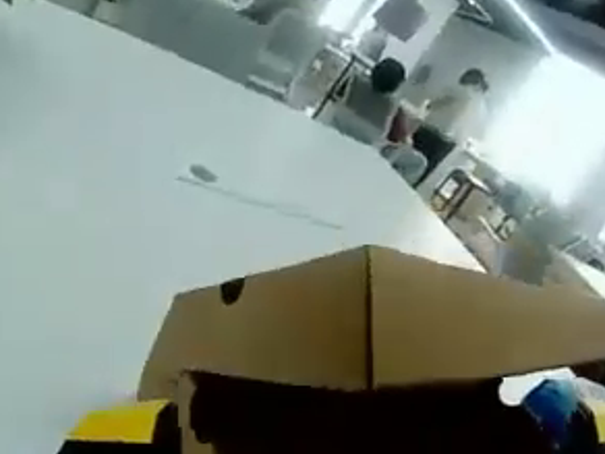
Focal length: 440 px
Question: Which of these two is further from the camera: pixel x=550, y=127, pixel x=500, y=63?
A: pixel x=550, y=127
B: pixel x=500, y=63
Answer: B

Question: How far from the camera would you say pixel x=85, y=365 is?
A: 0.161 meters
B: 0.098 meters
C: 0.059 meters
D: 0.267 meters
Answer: D

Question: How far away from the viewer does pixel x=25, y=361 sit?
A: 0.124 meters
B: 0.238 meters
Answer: B

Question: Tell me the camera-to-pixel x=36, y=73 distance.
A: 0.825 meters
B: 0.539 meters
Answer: B

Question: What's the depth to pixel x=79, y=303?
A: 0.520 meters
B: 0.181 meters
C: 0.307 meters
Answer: C

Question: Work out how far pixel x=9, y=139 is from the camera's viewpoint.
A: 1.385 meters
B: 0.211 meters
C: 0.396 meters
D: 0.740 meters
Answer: C

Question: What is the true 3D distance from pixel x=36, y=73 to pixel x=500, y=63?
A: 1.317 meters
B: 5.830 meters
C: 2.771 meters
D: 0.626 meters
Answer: B

